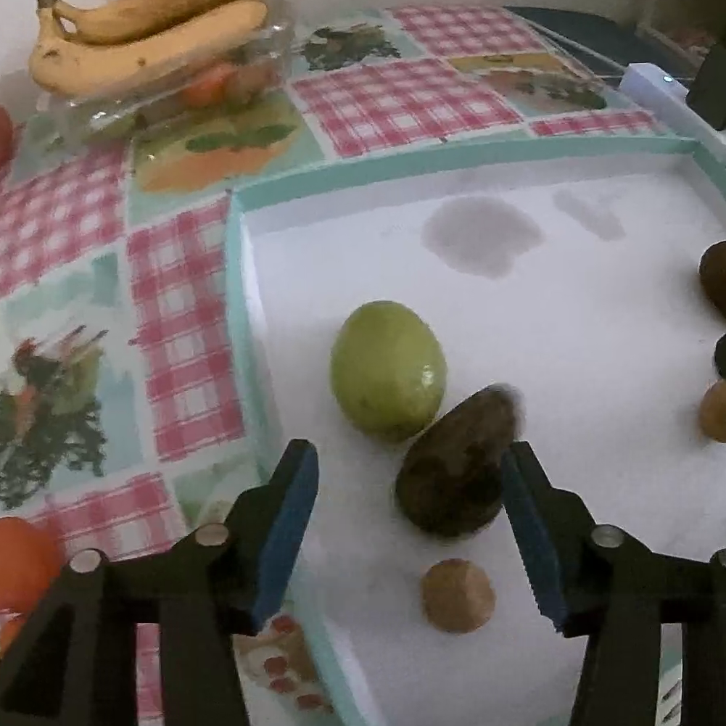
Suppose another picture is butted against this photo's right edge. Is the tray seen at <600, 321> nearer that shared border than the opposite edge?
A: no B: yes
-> B
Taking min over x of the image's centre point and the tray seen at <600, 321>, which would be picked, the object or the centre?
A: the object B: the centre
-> B
